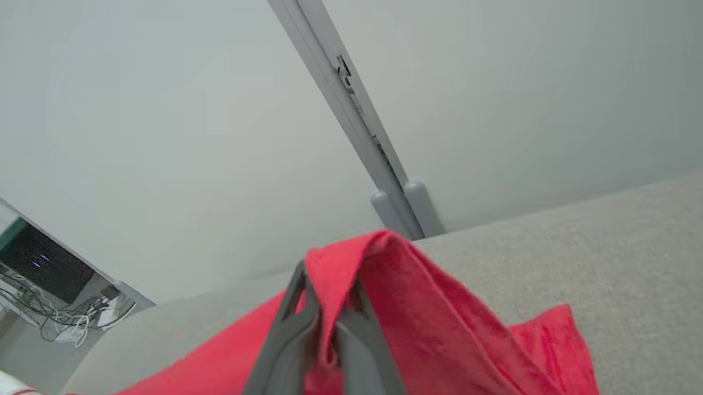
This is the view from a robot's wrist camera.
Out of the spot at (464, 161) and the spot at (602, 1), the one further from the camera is the spot at (464, 161).
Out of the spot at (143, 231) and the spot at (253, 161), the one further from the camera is the spot at (143, 231).
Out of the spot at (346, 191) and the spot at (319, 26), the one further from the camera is the spot at (346, 191).
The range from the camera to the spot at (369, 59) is 54.3 centimeters.
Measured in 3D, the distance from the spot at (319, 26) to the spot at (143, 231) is 72.0 centimeters.
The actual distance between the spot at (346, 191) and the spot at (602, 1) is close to 45.6 centimeters.
